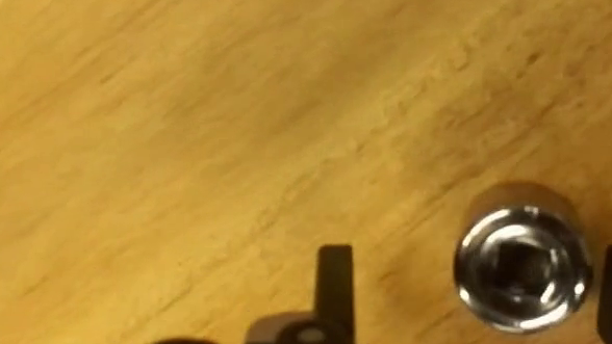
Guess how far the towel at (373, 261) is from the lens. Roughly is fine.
I can't spot any towel.
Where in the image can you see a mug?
There isn't a mug in this view.
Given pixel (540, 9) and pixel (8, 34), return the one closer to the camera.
Pixel (540, 9), I think.
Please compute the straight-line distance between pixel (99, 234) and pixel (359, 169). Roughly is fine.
~7 cm
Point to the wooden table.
(48, 89)
